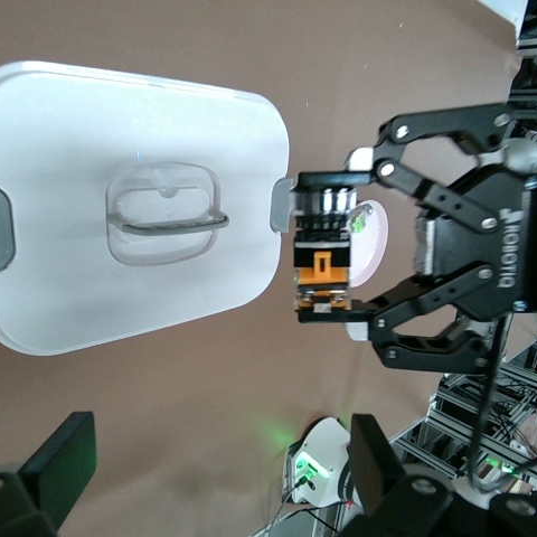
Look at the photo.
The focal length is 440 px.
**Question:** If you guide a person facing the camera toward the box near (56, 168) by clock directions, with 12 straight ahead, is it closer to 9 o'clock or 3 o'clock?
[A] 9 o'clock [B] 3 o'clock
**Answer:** [B]

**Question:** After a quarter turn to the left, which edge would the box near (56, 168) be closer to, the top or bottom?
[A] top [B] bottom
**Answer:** [B]

